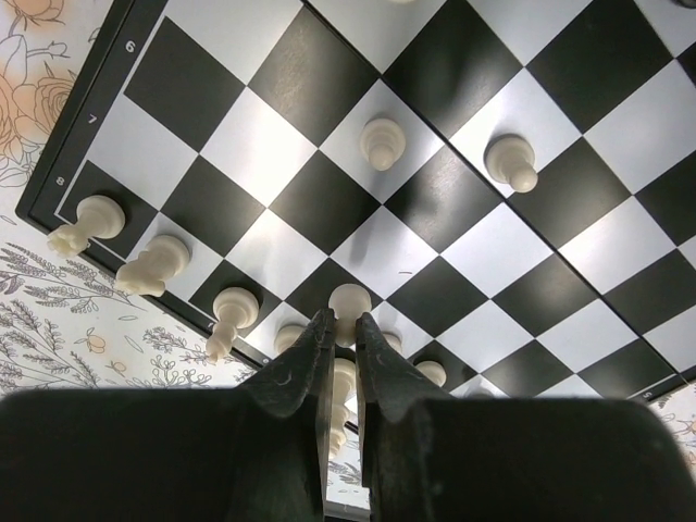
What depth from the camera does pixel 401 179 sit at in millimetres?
155

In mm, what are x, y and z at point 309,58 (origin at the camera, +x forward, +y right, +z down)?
(136, -13, -67)

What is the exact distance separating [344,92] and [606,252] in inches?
4.62

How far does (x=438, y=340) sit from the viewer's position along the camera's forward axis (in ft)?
0.64

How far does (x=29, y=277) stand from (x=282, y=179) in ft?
0.50

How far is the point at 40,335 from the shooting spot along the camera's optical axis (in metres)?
0.23

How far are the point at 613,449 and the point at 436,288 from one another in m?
0.15

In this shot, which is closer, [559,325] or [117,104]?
[117,104]

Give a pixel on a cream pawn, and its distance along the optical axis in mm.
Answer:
(349, 299), 156 mm

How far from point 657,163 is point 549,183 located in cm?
3.6

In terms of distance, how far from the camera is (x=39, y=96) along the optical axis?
165 mm

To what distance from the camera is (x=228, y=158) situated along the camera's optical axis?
0.16 m

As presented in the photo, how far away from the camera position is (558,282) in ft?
0.57

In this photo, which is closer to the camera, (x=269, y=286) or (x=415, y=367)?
(x=415, y=367)

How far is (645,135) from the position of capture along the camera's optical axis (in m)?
0.14

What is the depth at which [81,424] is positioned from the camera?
32mm

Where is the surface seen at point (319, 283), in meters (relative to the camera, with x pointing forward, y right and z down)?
(0.182, -0.013, 0.008)

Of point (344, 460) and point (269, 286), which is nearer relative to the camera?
point (269, 286)
